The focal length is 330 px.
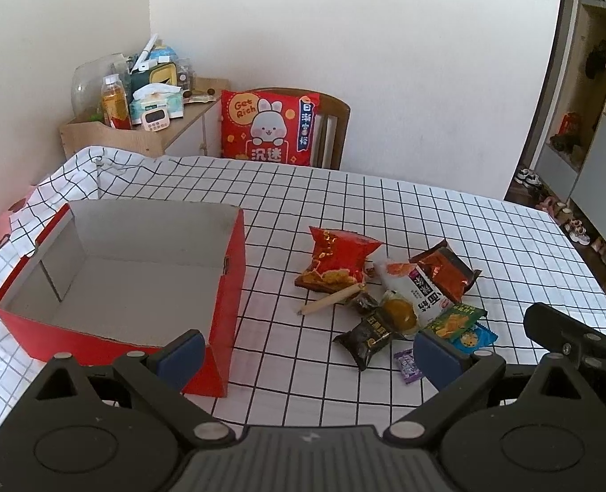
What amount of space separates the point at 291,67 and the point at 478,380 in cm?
128.3

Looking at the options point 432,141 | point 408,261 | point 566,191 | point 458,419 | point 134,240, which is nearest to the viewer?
point 458,419

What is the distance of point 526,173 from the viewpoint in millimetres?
2505

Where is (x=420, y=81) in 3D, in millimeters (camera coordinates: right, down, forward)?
(446, -632, 1111)

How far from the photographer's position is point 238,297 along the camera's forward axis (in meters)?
0.416

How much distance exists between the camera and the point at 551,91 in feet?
6.992

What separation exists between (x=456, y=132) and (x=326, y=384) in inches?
48.39

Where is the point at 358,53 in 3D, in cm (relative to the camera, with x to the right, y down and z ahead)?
(20.0, -71.4, 107.4)

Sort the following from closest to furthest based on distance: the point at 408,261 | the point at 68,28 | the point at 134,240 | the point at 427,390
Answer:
the point at 427,390, the point at 134,240, the point at 408,261, the point at 68,28

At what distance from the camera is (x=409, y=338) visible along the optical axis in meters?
0.403

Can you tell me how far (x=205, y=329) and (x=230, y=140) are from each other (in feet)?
3.034

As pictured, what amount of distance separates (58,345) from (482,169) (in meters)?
1.544

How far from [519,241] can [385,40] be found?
0.881 metres

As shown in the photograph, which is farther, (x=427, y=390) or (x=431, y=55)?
(x=431, y=55)

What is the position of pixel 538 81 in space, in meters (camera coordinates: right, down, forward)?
(0.969, -0.691, 0.998)

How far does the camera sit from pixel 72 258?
421 millimetres

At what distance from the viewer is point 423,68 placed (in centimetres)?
107.5

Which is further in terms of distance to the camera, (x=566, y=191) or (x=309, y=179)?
(x=566, y=191)

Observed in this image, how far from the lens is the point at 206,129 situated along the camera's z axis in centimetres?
102.8

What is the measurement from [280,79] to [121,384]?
128.8cm

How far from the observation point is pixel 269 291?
1.498ft

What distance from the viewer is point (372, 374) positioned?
36.4cm

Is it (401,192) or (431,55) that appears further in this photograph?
(431,55)
